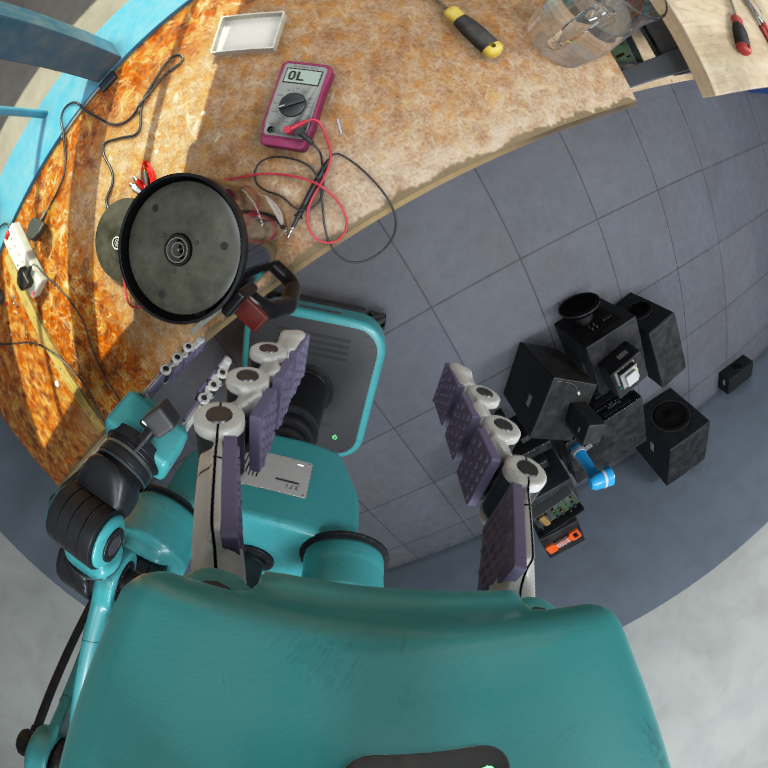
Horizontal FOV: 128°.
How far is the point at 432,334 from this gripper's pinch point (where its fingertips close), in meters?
1.200

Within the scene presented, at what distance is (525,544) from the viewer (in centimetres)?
7.2

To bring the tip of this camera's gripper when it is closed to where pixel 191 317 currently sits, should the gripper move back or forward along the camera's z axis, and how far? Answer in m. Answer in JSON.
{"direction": "forward", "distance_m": 0.161}

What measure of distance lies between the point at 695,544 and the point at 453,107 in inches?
76.75

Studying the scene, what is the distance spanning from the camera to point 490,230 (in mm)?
1127

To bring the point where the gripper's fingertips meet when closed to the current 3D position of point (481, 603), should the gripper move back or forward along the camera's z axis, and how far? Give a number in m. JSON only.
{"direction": "back", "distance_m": 0.103}

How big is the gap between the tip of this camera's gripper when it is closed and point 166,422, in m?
0.209

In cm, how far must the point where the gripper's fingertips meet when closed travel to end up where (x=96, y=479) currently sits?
28.1

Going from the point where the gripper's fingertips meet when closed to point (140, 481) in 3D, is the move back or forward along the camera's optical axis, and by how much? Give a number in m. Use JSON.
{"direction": "forward", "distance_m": 0.113}

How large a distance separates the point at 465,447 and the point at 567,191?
1366 millimetres

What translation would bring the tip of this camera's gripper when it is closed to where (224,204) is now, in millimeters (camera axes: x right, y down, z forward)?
(-139, -162, 107)

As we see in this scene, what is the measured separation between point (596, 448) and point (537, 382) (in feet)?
1.522

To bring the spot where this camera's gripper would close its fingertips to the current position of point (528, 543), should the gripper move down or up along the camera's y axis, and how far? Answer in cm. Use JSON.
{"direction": "down", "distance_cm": 3.9}

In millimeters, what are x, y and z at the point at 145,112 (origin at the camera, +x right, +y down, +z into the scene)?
(-382, -434, 329)

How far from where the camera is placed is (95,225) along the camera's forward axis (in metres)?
0.407

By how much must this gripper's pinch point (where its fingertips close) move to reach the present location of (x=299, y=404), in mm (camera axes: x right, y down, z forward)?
(-229, 56, 775)

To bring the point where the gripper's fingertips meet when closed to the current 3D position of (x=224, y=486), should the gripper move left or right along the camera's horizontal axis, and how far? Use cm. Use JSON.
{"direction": "left", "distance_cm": 3.1}

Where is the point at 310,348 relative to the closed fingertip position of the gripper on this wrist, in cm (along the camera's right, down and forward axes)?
(-23.2, -11.4, 93.0)

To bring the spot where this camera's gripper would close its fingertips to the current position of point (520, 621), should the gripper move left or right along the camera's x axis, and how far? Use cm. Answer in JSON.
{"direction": "right", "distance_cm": 2.5}

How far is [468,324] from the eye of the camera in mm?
1300
